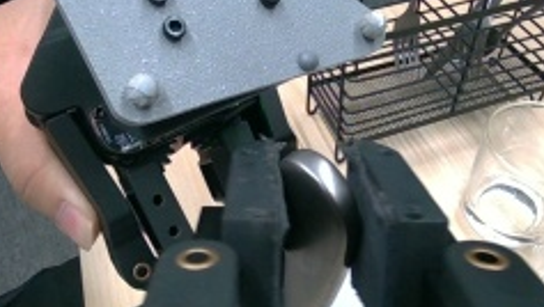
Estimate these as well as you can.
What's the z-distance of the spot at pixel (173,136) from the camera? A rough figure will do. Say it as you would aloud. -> fifteen centimetres
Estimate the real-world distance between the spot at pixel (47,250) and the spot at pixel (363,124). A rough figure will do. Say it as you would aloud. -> ninety-one centimetres
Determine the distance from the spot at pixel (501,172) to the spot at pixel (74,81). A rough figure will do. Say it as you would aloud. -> twenty-seven centimetres
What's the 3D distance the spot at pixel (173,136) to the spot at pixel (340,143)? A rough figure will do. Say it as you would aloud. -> twenty-nine centimetres
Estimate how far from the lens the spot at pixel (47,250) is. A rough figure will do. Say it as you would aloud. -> one hundred ten centimetres
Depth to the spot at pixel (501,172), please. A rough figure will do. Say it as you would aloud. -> thirty-two centimetres
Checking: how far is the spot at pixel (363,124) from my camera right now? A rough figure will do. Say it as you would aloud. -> forty-five centimetres
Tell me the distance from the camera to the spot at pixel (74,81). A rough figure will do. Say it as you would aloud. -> thirteen centimetres
